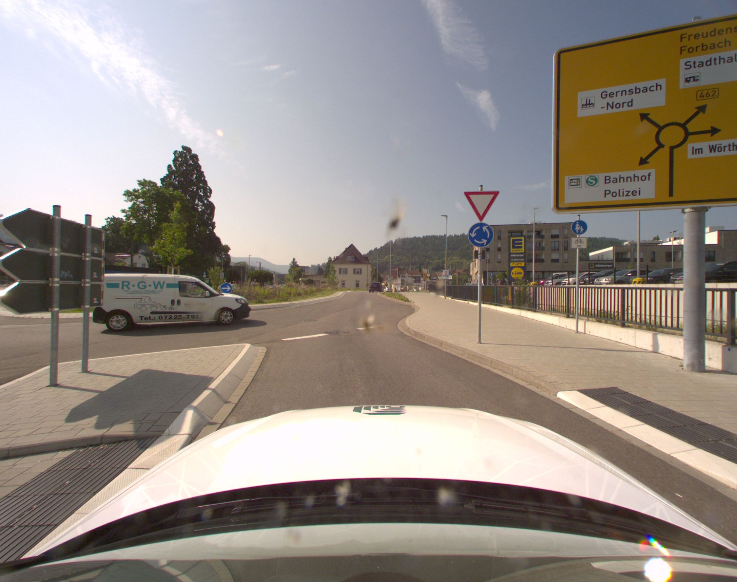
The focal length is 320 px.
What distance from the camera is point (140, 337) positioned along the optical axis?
912 centimetres

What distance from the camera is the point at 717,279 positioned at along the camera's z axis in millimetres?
13947

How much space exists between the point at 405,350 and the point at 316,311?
31.4 feet

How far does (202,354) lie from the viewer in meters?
6.27

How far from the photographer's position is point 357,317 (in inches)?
550

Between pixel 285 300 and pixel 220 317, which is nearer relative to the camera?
pixel 220 317

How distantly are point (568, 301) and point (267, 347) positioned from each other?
9.00 metres

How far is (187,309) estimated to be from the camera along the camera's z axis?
11020mm

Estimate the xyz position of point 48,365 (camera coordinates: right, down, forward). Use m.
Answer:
(-5.42, 1.25, 5.51)

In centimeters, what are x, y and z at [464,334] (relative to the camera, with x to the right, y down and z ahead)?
(257, 116, 855)

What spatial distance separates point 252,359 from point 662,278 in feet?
68.7

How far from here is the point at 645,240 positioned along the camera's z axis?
78045mm

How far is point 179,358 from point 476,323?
29.5 feet

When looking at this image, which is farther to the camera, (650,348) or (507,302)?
(507,302)

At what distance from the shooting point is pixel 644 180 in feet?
16.7

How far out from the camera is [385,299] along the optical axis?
90.7ft

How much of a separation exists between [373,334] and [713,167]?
772cm

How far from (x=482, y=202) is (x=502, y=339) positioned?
3.32m

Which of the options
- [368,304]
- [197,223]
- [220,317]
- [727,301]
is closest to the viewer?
[220,317]

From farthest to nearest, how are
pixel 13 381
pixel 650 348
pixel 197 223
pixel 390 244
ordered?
pixel 197 223 → pixel 390 244 → pixel 650 348 → pixel 13 381

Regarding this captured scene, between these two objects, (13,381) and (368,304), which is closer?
(13,381)

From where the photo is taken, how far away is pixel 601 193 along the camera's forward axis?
5290mm

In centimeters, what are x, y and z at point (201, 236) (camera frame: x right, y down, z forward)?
(-2933, -941, 5615)
